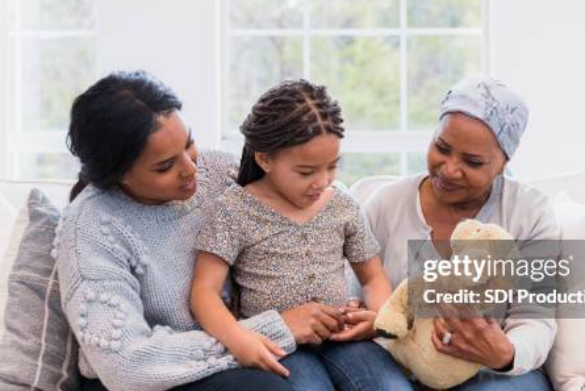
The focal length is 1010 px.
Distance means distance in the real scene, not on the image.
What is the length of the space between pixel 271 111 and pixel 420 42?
1.71 meters

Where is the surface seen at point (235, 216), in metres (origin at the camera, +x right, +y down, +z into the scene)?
(-0.12, 0.04, 2.16)

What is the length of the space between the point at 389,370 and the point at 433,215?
1.45ft

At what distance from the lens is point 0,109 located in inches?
154

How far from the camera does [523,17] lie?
3514mm

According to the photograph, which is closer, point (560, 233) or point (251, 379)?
point (251, 379)

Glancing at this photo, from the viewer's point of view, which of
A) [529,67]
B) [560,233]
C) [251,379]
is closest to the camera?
[251,379]

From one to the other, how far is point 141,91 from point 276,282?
493 mm

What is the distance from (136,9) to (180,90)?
1.08ft

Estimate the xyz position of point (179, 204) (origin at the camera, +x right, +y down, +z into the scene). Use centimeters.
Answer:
(-25, 2, 223)

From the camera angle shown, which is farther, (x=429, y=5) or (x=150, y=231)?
(x=429, y=5)

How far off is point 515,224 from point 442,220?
171 millimetres

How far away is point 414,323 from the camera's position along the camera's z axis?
2.06 m

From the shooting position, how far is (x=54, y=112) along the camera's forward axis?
3.94 m

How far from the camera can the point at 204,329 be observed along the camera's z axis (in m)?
2.10

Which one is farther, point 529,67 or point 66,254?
point 529,67

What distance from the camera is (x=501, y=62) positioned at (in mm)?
3530

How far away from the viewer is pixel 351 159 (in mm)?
3755

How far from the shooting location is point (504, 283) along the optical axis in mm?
2045

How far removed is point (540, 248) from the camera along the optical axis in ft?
7.39

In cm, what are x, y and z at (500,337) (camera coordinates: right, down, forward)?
(42, 29, 202)

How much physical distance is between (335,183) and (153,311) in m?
0.54

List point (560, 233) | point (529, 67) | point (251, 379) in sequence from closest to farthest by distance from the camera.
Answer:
point (251, 379) < point (560, 233) < point (529, 67)
